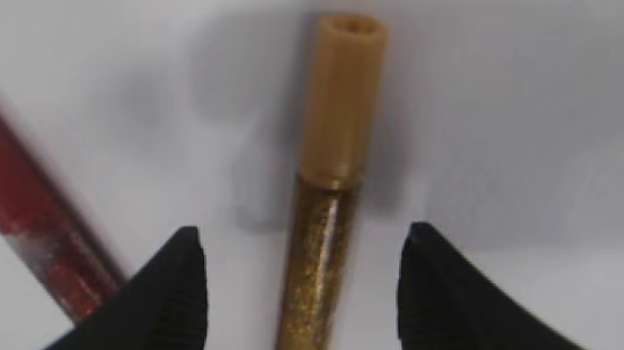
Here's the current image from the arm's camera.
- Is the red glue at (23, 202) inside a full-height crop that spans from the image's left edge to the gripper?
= yes
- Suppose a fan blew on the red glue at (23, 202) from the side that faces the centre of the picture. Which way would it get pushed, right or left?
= left
